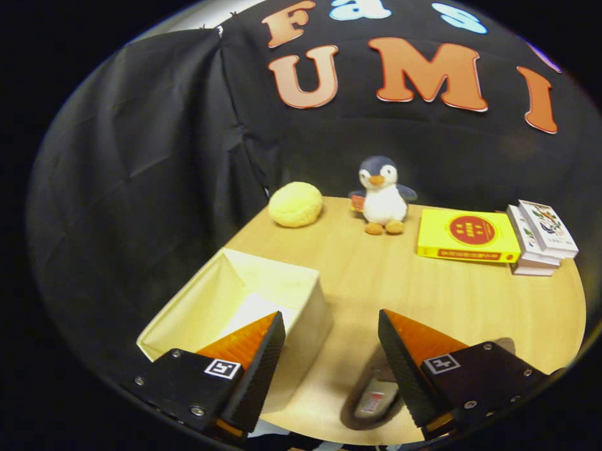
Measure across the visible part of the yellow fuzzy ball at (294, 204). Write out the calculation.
True size ≈ 16.0 cm
Endpoints: (268, 204), (323, 204)
Size in pixels = 323 - 268 = 55 px
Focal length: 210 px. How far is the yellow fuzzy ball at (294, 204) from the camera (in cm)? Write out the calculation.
Distance = focal length · true size / size in pixels = 210 · 16.0 / 55 = 61.1 cm
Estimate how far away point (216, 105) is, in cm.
68.3
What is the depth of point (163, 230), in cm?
66.5
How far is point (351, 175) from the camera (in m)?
0.806
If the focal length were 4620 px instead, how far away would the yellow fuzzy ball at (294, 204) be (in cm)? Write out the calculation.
Distance = focal length · true size / size in pixels = 4620 · 16.0 / 55 = 1344.0 cm
